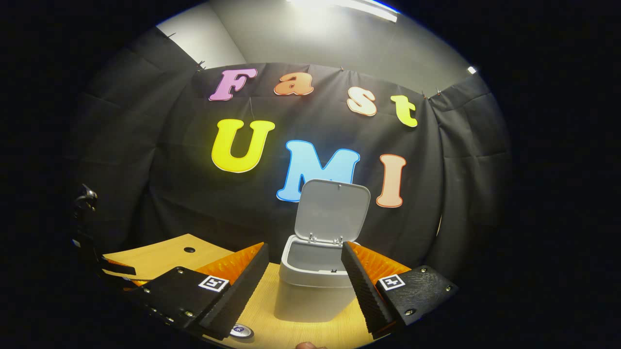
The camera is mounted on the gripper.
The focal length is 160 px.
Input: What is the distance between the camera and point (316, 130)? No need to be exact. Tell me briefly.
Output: Point (316, 130) lies at roughly 69cm from the camera.
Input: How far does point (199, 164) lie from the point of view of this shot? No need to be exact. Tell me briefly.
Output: The depth of point (199, 164) is 62cm.
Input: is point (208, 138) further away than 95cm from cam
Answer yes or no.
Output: no
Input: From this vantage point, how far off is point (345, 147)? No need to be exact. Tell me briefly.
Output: Relative to the camera, point (345, 147) sits at a depth of 69cm.
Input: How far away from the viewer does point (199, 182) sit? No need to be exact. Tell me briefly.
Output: Point (199, 182) has a depth from the camera of 62cm.
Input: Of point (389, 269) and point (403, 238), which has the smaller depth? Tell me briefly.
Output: Of point (389, 269) and point (403, 238), the shallower in depth is point (389, 269).
